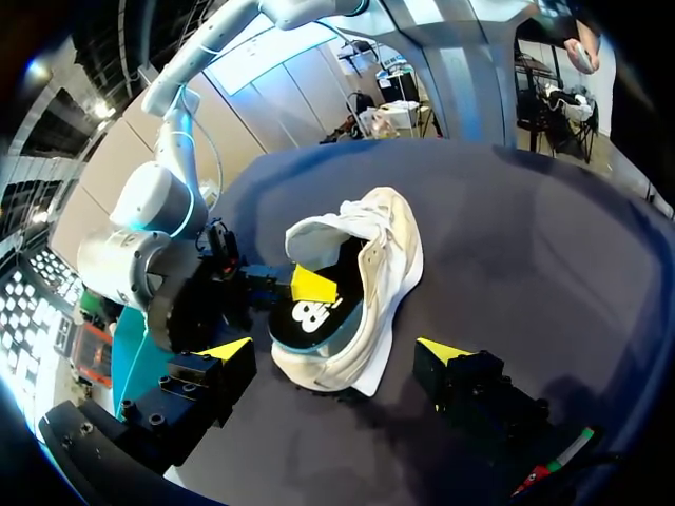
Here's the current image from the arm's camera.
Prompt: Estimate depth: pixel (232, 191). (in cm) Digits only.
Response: 83.8

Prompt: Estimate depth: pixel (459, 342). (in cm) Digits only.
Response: 20.4

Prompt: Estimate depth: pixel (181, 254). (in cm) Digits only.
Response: 17.4

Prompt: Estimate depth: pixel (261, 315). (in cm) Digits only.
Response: 36.1

